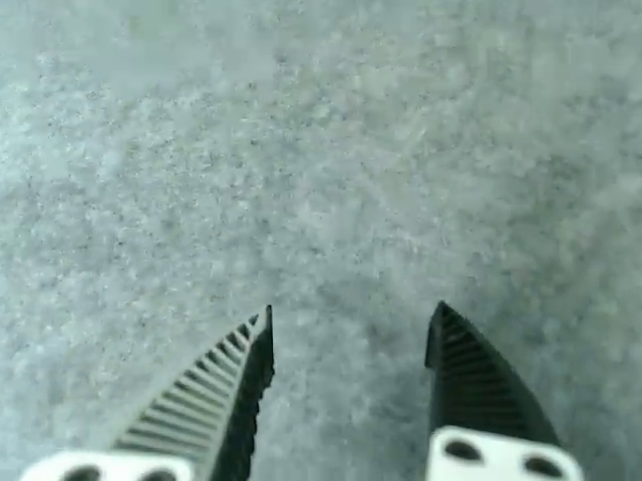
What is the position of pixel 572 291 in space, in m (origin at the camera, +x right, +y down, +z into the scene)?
(0.081, 0.016, 0.145)

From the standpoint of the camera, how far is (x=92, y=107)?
8.53 inches

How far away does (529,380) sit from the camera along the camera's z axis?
13.8 cm

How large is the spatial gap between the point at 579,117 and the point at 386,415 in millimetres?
128

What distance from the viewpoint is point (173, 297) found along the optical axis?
0.171 metres

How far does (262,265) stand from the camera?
169 mm

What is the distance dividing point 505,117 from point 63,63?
0.704 ft

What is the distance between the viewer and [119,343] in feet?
0.552

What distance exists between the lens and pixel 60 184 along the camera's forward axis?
203 mm

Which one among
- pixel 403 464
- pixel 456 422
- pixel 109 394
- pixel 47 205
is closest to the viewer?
pixel 456 422

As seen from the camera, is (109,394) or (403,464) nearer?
(403,464)

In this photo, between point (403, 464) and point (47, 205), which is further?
point (47, 205)

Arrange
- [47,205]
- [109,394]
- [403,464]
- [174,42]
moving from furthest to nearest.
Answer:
1. [174,42]
2. [47,205]
3. [109,394]
4. [403,464]

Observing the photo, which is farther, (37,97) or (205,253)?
(37,97)

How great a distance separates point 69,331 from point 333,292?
104mm

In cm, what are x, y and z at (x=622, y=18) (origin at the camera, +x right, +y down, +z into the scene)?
(12.2, -9.0, 18.1)

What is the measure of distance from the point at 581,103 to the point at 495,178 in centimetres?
4.5

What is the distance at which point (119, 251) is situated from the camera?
0.604 feet

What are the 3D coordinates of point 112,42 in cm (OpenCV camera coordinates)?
(-10.5, -10.1, 23.1)

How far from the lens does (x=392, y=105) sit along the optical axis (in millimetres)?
185

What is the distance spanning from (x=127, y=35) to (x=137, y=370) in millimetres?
169

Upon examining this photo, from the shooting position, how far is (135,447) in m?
0.077

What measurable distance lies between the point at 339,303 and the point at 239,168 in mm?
72
